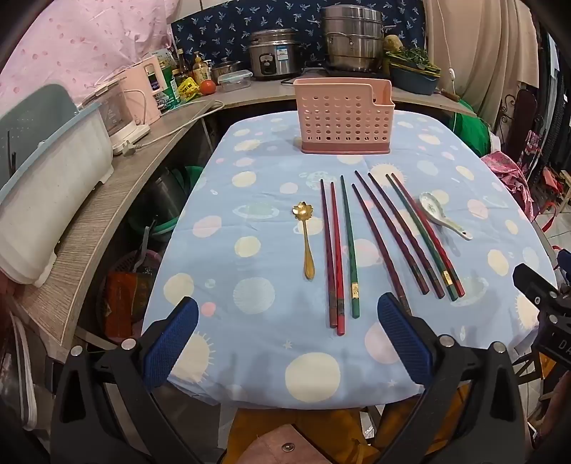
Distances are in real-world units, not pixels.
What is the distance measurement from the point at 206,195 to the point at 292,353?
298 mm

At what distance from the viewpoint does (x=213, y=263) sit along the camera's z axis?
275mm

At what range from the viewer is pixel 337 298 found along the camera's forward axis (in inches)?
8.80

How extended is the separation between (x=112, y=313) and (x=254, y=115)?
2.493 feet

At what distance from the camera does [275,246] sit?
283mm

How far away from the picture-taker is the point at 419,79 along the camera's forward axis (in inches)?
23.01

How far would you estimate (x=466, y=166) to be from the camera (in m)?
0.351

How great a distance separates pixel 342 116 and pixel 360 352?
367 mm

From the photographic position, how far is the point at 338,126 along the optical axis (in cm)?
36.9

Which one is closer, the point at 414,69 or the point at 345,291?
the point at 345,291

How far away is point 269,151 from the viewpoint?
447mm

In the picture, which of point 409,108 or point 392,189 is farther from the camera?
point 409,108

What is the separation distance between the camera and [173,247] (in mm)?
304

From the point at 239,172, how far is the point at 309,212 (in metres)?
0.177

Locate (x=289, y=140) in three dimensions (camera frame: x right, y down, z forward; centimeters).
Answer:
(0.7, -20.8, 47.0)

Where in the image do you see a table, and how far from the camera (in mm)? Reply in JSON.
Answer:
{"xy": [250, 375], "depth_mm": 181}

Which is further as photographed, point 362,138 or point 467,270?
point 362,138

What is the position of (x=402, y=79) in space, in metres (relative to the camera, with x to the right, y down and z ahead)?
(0.470, -0.616, 0.633)
